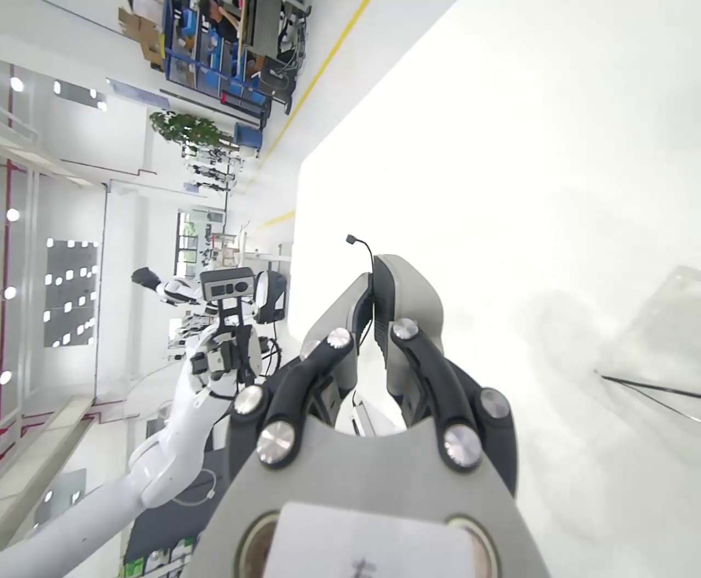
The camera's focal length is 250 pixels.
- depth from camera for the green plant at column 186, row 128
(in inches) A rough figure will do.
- The distance between the lens and the green plant at column 186, row 128 is 169 in.
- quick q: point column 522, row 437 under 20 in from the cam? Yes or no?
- Yes.
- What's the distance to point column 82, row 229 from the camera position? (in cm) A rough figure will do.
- The distance from the camera to point column 82, row 229 is 464 cm.
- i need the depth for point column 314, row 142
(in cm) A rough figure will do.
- The camera sees point column 314, row 142 at a depth of 260 cm.
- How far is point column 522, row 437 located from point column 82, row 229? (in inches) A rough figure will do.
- A straight line from point column 522, row 437 to point column 82, row 229 would be 284 in long.
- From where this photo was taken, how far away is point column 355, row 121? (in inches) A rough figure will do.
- Point column 355, row 121 is at a depth of 21 in.
